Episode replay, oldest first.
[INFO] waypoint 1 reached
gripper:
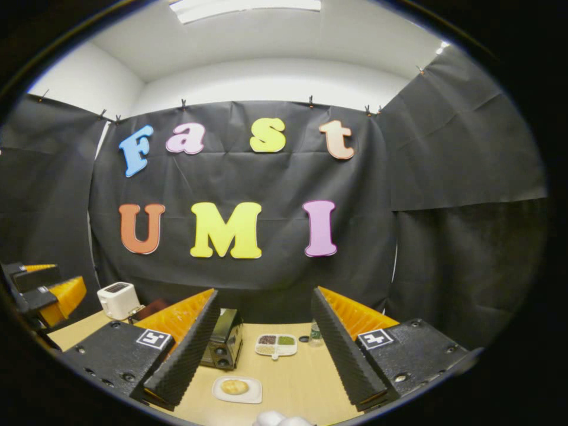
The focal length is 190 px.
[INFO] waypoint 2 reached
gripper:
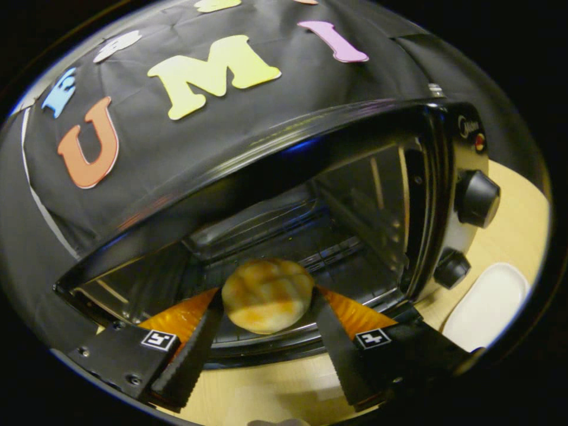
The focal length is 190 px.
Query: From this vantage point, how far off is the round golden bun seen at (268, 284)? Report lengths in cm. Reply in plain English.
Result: Approximately 12 cm.
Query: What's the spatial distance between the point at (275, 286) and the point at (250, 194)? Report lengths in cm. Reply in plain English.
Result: The distance is about 9 cm.
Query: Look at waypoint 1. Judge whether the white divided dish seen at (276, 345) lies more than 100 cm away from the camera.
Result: no
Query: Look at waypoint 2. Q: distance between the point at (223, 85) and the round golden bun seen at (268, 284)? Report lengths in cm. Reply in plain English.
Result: approx 56 cm
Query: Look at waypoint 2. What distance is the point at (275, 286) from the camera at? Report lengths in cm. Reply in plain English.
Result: Estimated at 12 cm.
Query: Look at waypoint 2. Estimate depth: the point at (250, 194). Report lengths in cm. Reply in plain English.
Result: I'd say 6 cm.
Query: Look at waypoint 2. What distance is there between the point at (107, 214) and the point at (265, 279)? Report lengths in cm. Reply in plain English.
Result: Just about 63 cm.
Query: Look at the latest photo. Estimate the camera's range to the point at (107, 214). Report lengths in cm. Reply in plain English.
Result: It's about 41 cm away.
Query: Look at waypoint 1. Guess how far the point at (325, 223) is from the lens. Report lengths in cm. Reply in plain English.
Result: Roughly 93 cm from the viewpoint.
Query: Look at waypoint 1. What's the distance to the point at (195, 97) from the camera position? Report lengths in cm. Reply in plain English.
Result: About 100 cm.
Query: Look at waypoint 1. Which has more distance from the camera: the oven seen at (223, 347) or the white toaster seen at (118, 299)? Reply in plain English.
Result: The white toaster is the more distant one.
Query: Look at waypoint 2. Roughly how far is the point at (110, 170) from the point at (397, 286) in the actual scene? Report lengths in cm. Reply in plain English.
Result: approx 71 cm
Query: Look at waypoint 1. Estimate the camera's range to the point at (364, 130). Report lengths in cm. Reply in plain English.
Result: 100 cm from the camera.
